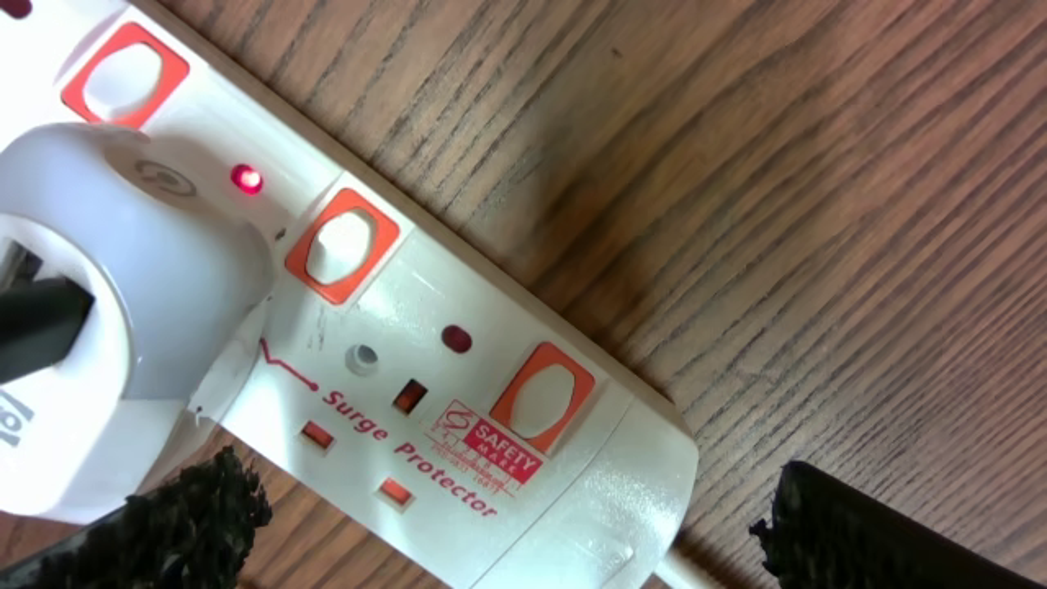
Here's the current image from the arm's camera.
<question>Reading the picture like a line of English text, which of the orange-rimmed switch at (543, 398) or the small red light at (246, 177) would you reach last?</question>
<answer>The orange-rimmed switch.</answer>
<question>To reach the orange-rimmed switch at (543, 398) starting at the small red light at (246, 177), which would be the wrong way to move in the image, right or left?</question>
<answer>Left.</answer>
